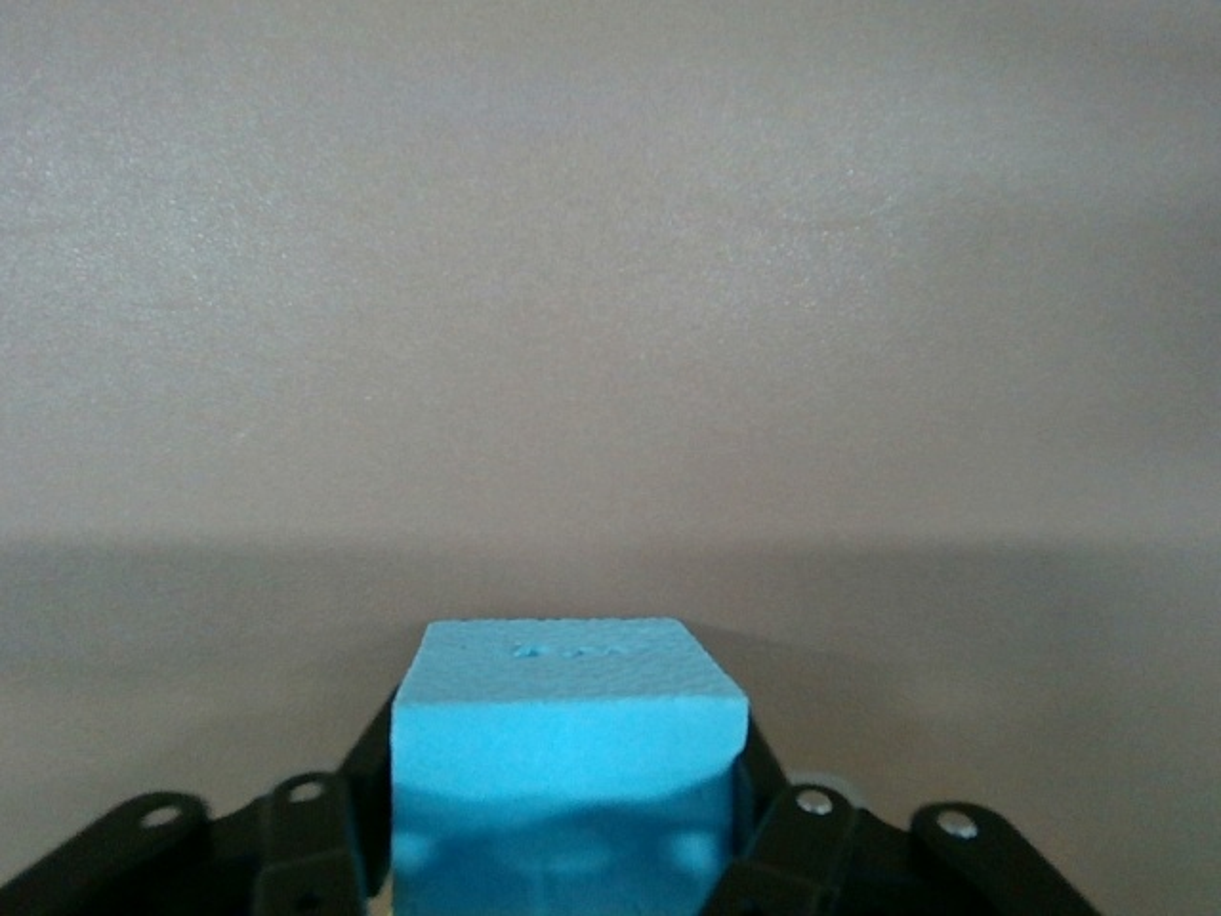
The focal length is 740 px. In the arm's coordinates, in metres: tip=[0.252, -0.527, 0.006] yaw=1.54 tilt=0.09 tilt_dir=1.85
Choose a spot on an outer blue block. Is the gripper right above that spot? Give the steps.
Outer blue block: pixel (565, 749)
Where the gripper would land: (570, 745)
Offset right in the image ≈ -0.002 m
Offset up in the image ≈ 0.020 m
Image right, in the arm's axes = (cos(yaw), sin(yaw)) = (cos(1.54), sin(1.54)) = (0.031, 1.000)
Image up, in the arm's axes = (-sin(yaw), cos(yaw)) = (-1.000, 0.031)
Move = offset right · image right + offset up · image up = -0.002 · (0.031, 1.000) + 0.020 · (-1.000, 0.031) = (-0.020, -0.001) m
New position = tip + move = (0.252, -0.527) + (-0.020, -0.001) = (0.232, -0.528) m
Length of the move = √((-0.020)² + (-0.001)²) = 0.02002 m
Lined up (within 0.02 m)? 0.02002 ≥ 0.02, so no
